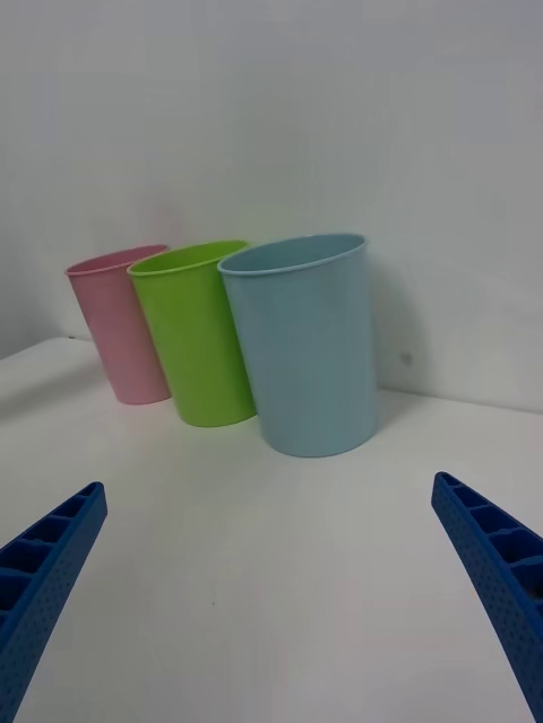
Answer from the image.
What depth would a depth sensor at the camera report for the point at (x=242, y=170) in millimeters?
Answer: The distance between the lens and the point at (x=242, y=170) is 597 millimeters.
Find the distance between the point at (x=332, y=658) and the camera. Measure in millimeters.
Answer: From where the picture was taken, the point at (x=332, y=658) is about 306 millimeters away.
How far off is the point at (x=472, y=81) from whoever took this picture in millimeters?
Answer: In camera coordinates, the point at (x=472, y=81) has a depth of 409 millimeters.
Which would the camera see as farther away: the point at (x=457, y=593) or the point at (x=503, y=529)?
Answer: Between the point at (x=457, y=593) and the point at (x=503, y=529), the object deeper in the scene is the point at (x=457, y=593).
